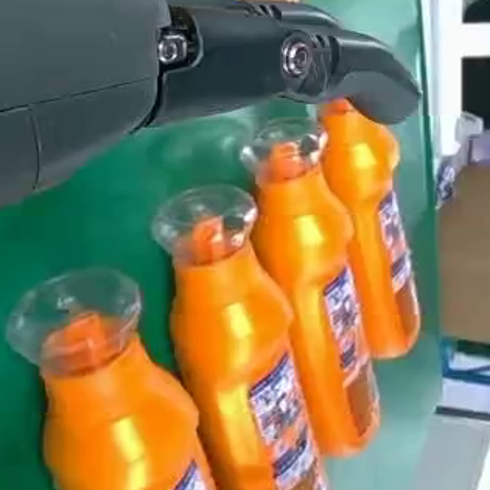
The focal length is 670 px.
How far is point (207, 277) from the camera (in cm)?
36.7
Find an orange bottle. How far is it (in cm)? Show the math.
Pixel: (123, 456)
Edges: (57, 486), (197, 440)
Apparent span = √((197 − 57)² + (486 − 440)²) = 147 px
True span ≈ 6.8 cm
Depth = focal length × true span / apparent span = 670 × 6.8 / 147 = 31.0 cm
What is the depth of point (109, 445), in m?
0.296
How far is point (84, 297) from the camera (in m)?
0.295
